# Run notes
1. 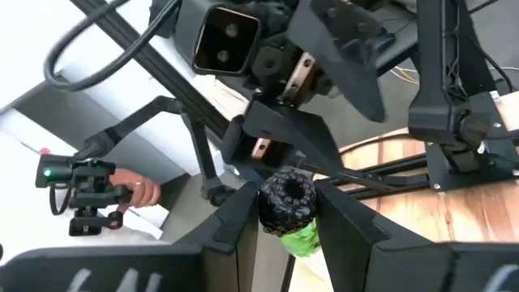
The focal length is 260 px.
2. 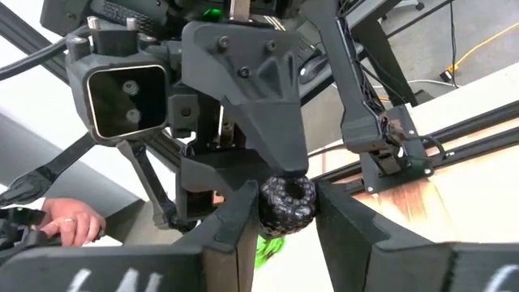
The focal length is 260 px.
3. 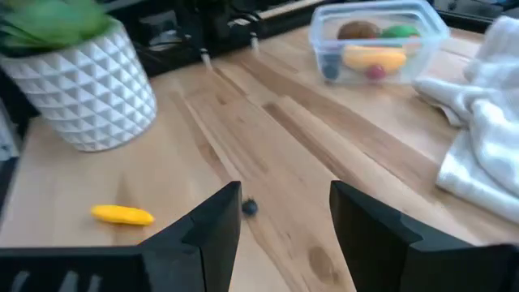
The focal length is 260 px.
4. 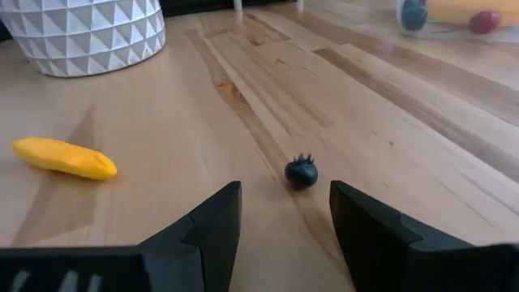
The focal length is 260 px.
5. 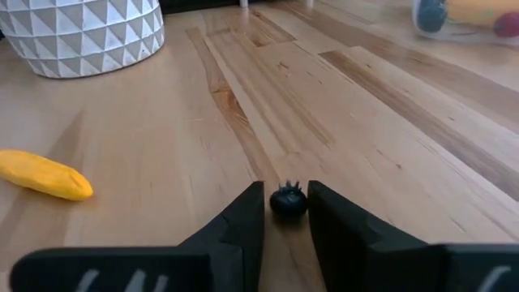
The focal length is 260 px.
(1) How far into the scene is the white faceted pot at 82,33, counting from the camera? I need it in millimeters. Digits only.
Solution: 199
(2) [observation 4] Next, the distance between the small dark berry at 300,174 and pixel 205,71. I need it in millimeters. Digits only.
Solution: 153
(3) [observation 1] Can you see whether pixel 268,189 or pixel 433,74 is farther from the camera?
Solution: pixel 433,74
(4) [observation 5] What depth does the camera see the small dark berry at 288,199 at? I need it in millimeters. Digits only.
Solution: 101
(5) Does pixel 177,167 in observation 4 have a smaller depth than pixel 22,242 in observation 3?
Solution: Yes.
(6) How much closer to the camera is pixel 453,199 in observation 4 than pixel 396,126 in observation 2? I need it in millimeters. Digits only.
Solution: 344
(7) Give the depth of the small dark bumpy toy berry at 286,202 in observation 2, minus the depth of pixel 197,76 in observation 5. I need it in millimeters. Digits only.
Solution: -116
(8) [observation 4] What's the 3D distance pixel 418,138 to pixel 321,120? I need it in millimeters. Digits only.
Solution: 54
